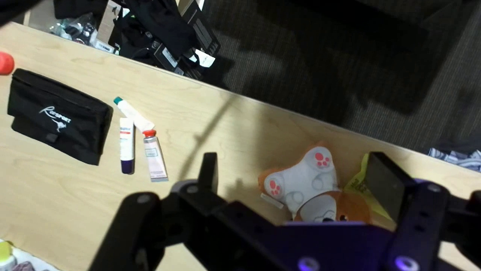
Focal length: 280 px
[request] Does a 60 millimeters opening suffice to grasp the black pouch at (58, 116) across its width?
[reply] no
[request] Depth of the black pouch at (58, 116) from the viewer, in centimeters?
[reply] 42.8 centimeters
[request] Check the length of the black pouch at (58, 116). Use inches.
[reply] 6.6 inches
